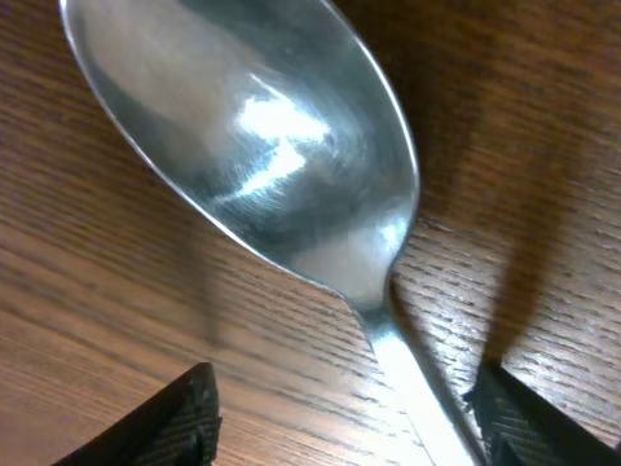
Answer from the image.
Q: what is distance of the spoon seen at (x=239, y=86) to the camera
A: 0.069 m
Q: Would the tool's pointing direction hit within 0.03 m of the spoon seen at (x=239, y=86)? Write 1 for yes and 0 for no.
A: 0
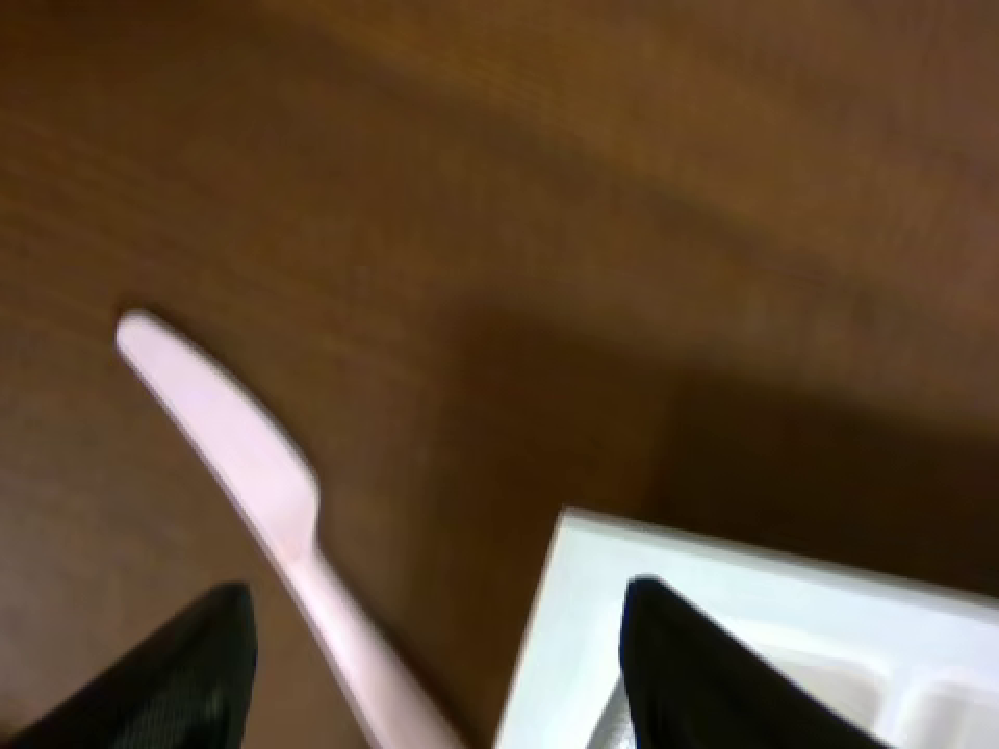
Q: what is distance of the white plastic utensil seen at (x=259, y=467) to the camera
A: 0.196 m
